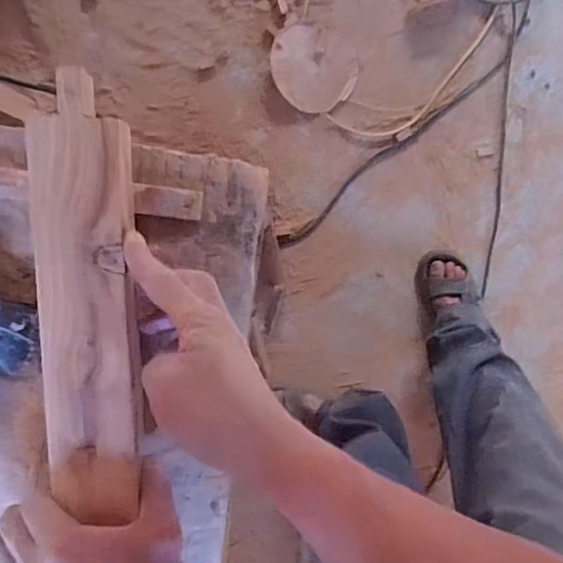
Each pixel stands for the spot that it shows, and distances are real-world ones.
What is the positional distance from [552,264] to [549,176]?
0.18 m

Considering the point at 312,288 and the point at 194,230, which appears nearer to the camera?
the point at 194,230

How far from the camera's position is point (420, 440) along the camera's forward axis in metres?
1.11

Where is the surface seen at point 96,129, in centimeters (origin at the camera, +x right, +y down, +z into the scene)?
(-11.6, -9.5, 35.5)

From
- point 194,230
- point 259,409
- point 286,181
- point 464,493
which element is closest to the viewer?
point 259,409

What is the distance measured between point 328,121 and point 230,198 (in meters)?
0.71

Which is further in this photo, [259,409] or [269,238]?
[269,238]

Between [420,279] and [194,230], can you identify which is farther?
[420,279]

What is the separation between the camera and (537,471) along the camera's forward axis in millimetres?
933

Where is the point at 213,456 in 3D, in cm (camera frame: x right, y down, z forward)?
(-3.6, 9.3, 30.1)

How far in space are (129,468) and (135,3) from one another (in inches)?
35.76

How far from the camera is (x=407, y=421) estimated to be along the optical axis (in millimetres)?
1119

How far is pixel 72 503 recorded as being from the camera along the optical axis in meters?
0.39

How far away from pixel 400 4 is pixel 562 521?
0.94 meters

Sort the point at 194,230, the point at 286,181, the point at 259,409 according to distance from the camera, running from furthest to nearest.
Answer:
the point at 286,181 > the point at 194,230 > the point at 259,409

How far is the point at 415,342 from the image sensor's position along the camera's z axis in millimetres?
1133

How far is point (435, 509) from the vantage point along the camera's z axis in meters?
0.28

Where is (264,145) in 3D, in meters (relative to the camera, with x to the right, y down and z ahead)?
(-0.032, -0.264, 1.091)

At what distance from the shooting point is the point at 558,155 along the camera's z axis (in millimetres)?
1113

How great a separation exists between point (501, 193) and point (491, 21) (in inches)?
12.88

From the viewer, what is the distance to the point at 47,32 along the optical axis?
1.02m

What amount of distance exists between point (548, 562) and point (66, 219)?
32.4 cm

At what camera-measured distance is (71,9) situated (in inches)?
39.96
